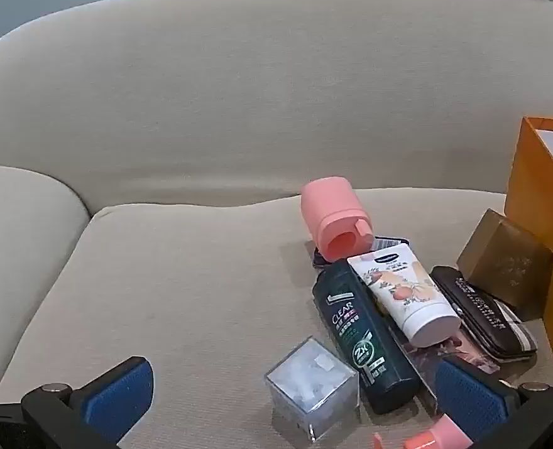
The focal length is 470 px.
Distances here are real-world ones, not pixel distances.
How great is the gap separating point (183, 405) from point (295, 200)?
0.307 metres

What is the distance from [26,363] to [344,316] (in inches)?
12.45

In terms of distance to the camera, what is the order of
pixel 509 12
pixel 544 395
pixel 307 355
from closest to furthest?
pixel 544 395 → pixel 307 355 → pixel 509 12

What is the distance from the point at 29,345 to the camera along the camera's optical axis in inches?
16.98

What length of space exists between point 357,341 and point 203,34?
1.466ft

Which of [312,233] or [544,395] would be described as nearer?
[544,395]

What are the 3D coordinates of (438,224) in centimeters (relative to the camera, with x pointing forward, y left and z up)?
(51.3, -18.2, 0.1)

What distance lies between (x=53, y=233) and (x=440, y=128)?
52.9 centimetres

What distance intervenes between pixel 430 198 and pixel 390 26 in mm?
226

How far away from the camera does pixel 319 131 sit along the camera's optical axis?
60.0cm

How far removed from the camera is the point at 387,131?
590mm

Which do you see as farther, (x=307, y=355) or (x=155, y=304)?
(x=155, y=304)

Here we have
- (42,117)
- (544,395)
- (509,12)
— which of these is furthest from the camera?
(42,117)

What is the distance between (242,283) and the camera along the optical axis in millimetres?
474

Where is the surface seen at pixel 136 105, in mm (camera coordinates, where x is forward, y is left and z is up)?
(619, 194, 164)

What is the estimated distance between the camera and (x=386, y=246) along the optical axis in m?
0.440

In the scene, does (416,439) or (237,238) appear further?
(237,238)

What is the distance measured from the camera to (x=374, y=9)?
1.802 ft

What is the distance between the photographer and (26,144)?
26.12 inches

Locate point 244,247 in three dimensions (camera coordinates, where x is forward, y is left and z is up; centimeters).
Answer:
(52.3, 3.6, -2.6)

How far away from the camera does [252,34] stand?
574mm

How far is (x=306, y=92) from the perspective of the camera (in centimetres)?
58.6

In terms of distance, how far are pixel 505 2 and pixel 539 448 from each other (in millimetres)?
625
